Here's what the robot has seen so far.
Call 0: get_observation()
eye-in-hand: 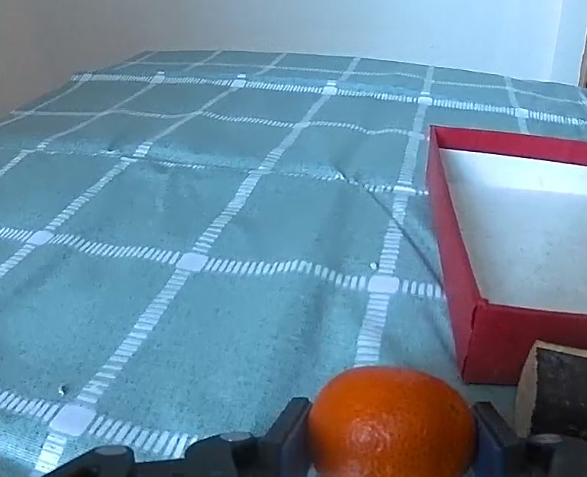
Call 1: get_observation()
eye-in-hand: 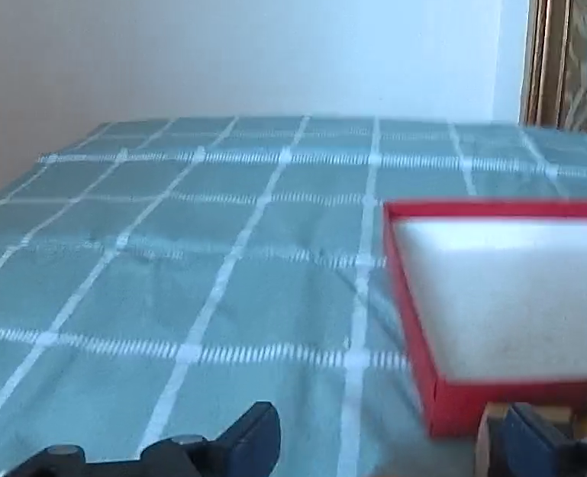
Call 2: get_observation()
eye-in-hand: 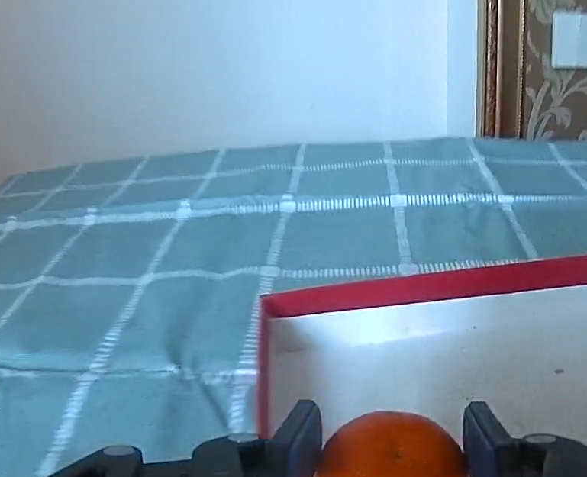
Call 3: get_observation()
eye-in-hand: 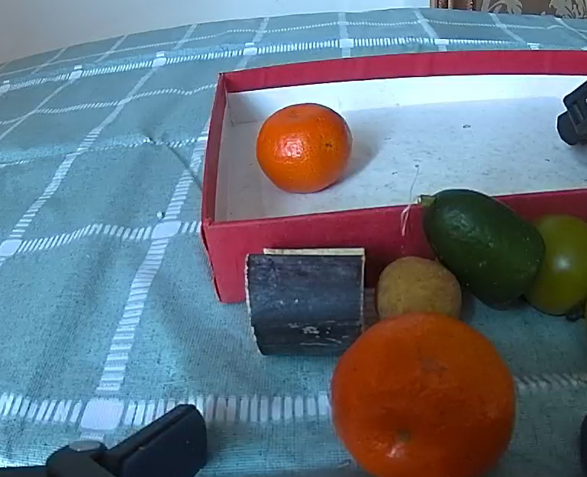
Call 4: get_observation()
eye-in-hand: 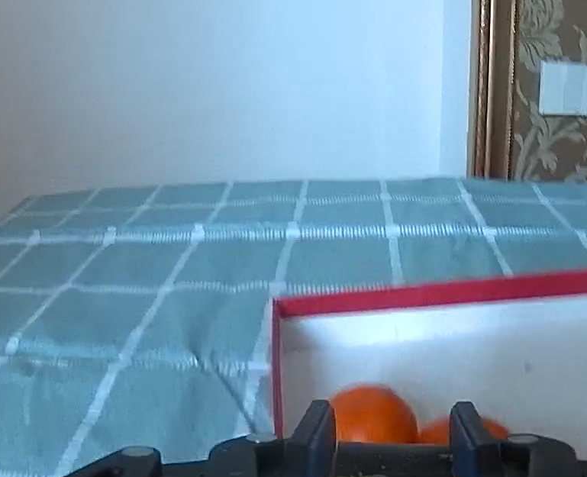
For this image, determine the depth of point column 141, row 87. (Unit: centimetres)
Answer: about 82.8 centimeters
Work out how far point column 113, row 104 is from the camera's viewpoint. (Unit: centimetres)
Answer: about 82.8 centimeters
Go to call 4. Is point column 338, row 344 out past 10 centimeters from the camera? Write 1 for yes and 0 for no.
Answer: 1
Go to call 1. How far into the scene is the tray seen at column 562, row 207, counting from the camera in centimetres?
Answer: about 37.3 centimeters
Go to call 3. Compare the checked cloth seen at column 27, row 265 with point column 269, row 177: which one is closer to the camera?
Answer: the checked cloth seen at column 27, row 265
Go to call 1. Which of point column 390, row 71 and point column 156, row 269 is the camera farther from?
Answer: point column 390, row 71
